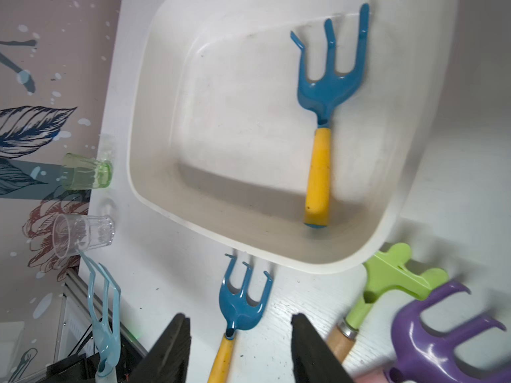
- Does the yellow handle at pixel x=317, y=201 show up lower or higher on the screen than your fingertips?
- Higher
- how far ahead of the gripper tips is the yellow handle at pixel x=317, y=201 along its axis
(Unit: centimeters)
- 15.1 cm
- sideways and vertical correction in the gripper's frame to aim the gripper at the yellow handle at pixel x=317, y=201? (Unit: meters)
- Right: 0.084 m, then down: 0.024 m
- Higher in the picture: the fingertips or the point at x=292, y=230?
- The point at x=292, y=230
